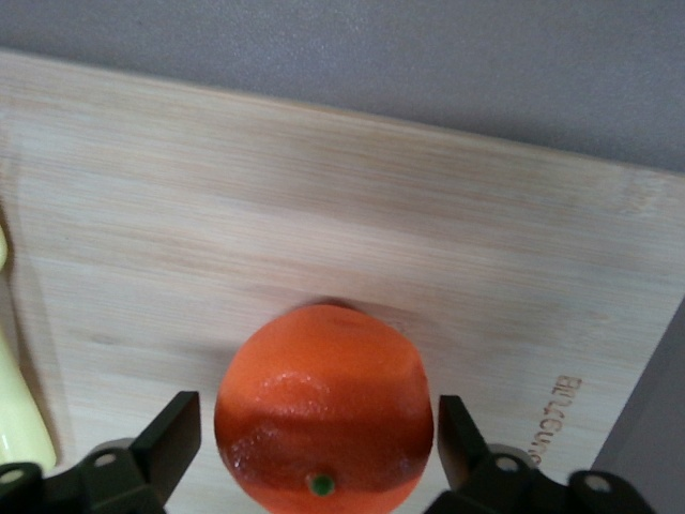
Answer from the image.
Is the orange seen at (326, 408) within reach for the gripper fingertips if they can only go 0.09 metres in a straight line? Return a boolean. True
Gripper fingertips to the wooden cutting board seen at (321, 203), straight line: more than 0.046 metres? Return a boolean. True
